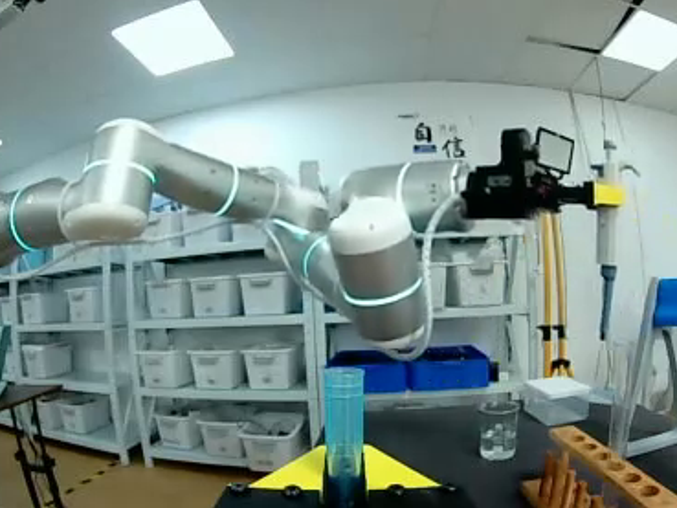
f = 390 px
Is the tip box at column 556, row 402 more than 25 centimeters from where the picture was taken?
yes

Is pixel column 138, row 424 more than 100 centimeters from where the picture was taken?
yes

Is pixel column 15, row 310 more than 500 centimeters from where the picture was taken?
no

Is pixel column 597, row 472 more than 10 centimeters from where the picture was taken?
yes

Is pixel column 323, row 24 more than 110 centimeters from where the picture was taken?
yes

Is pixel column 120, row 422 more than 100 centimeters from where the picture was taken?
yes

